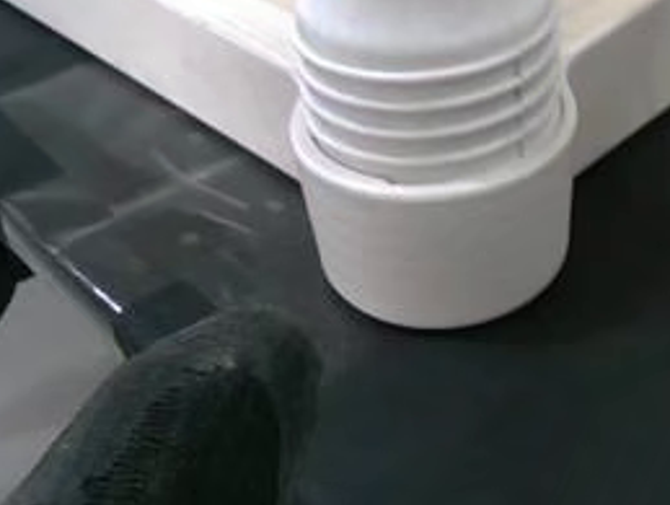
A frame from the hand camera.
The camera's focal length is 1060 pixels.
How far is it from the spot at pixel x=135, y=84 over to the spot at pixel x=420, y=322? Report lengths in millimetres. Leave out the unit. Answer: 142
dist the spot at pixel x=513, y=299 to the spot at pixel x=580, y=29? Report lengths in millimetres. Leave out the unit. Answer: 64
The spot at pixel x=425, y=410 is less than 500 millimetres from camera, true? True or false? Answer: True.
